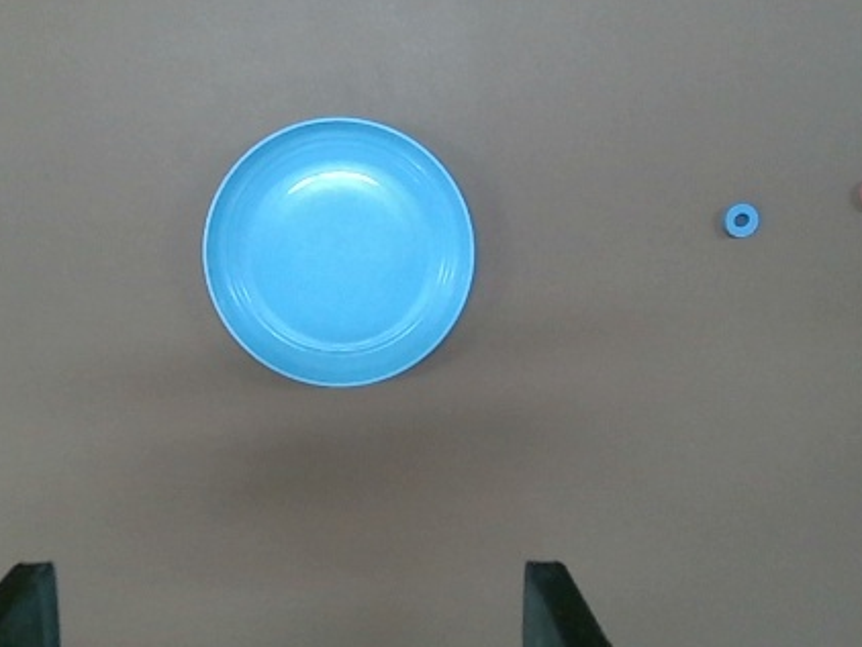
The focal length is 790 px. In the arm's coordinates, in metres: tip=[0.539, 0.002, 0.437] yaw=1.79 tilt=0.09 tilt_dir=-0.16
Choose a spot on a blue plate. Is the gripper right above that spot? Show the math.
Blue plate: at (340, 231)
Spot straight below the gripper: (349, 261)
Offset right in the image ≈ -0.007 m
Offset up in the image ≈ 0.022 m
Image right, in the arm's axes = (cos(yaw), sin(yaw)) = (cos(1.79), sin(1.79)) = (-0.217, 0.976)
Image up, in the arm's axes = (-sin(yaw), cos(yaw)) = (-0.976, -0.217)
Move = offset right × image right + offset up × image up = -0.007 × (-0.217, 0.976) + 0.022 × (-0.976, -0.217) = (-0.020, -0.012) m
Goal = tip + move = (0.539, 0.002) + (-0.020, -0.012) = (0.519, -0.010) m
Length of the move = √((-0.020)² + (-0.012)²) = 0.023 m
Lined up (within 0.02 m)? 0.023 ≥ 0.02, so no
